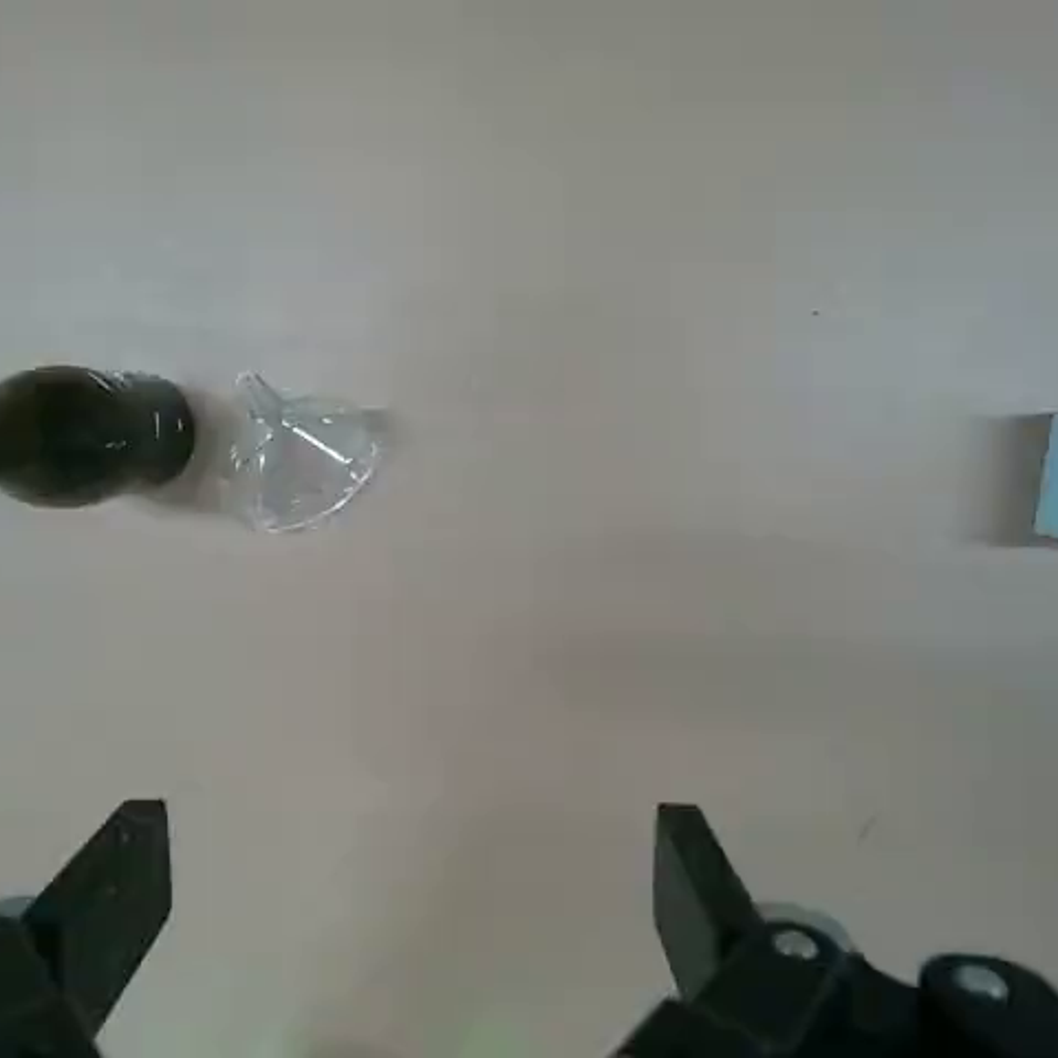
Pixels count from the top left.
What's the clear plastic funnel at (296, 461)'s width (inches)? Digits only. 4.2
